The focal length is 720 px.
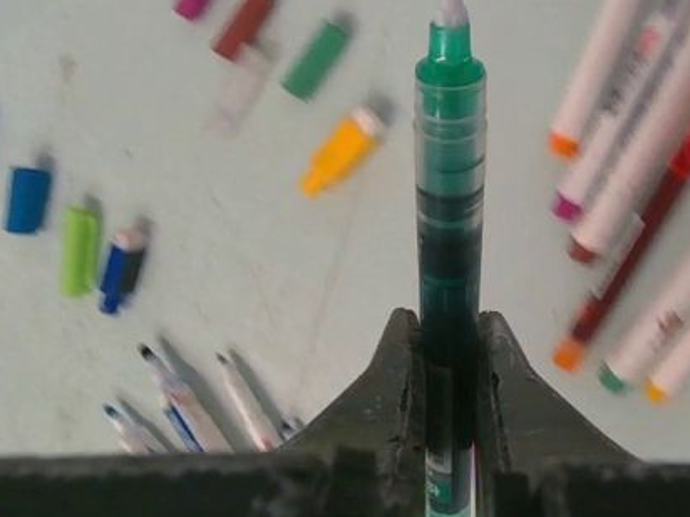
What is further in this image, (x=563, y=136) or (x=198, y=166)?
(x=198, y=166)

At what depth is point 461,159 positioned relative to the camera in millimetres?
96

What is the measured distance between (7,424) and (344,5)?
278 mm

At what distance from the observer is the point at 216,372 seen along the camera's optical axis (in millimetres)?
328

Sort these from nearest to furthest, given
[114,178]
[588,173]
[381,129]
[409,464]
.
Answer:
[409,464]
[588,173]
[381,129]
[114,178]

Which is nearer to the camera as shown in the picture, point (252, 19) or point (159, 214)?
point (252, 19)

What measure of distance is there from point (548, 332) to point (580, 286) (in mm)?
20

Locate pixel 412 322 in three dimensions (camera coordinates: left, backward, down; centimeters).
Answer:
(-1.3, -13.4, 1.2)

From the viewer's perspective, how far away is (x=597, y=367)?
0.24 m

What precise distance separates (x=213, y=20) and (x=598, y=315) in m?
0.20

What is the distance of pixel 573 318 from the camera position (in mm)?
243

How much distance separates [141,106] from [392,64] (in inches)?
5.00

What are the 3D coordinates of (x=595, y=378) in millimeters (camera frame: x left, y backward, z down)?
(-87, -241, 42)

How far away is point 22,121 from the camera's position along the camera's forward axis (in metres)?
0.38

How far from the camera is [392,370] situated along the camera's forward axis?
10.8cm

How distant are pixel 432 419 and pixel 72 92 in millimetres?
295

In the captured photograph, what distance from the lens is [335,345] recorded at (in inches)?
11.59

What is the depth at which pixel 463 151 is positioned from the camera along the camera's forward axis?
9.6 cm

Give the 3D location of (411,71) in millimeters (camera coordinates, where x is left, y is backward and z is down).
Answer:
(-25, -268, -70)

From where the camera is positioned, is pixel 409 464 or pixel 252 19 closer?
pixel 409 464

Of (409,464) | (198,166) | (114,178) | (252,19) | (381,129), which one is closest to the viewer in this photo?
(409,464)

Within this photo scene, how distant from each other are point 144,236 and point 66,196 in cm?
5.4

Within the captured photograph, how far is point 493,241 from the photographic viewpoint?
10.09 inches
